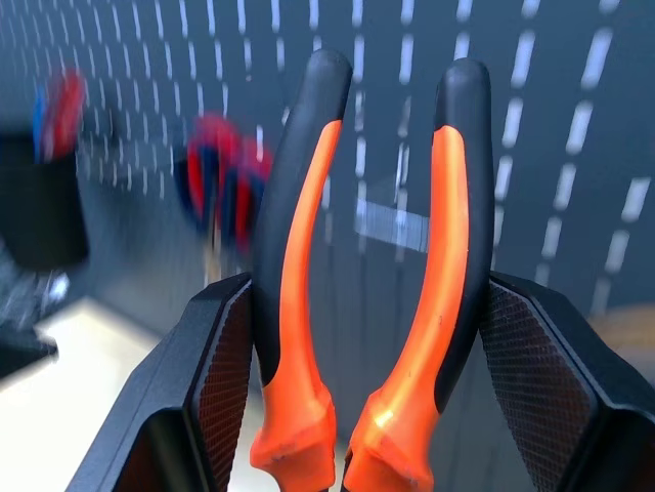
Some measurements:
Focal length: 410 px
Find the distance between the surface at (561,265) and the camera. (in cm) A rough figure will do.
16 cm
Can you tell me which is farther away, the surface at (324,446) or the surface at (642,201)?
The surface at (642,201)
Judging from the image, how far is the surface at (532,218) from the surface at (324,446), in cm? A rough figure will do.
13 cm
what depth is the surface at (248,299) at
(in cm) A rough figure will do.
9 cm
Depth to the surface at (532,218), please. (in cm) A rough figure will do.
16 cm
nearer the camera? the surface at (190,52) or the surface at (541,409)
The surface at (541,409)
